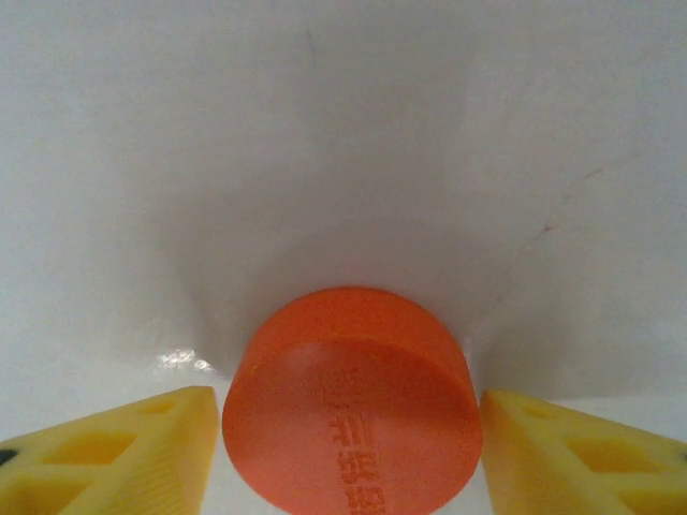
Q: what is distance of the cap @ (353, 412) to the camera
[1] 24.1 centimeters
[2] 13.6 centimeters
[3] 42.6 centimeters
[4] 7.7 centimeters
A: 4
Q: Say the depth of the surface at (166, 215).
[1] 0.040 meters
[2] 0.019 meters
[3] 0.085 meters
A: 3
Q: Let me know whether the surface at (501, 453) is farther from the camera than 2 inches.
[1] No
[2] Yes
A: 2
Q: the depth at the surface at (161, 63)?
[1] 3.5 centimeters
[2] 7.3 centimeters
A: 2
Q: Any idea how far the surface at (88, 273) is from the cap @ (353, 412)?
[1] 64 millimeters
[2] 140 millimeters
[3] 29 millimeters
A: 1
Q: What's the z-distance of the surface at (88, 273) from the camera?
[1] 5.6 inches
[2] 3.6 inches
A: 2
